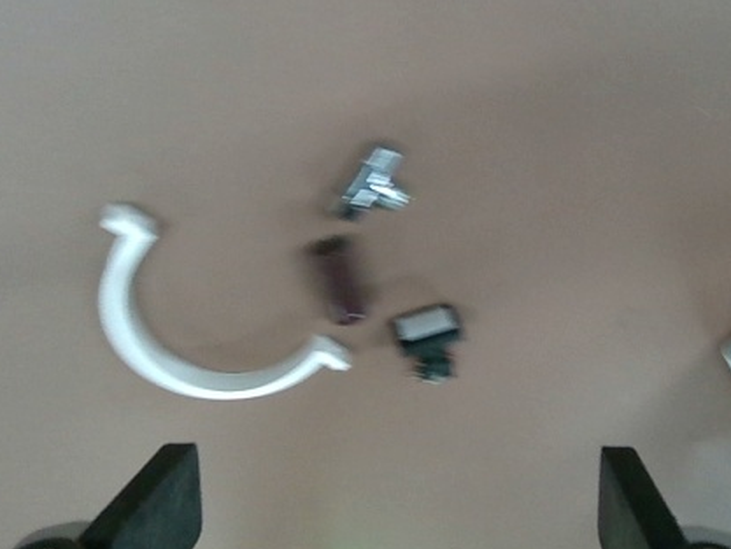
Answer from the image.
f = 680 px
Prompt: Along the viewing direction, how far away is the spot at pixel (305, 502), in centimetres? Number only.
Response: 61.3

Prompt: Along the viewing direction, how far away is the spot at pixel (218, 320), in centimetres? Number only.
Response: 52.3

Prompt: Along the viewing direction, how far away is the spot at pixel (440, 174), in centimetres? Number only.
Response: 49.3

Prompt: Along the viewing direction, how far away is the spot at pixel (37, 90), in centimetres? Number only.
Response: 43.6

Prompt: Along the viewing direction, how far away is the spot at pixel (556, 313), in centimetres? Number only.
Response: 56.1

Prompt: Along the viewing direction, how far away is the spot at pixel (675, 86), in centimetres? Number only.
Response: 48.4

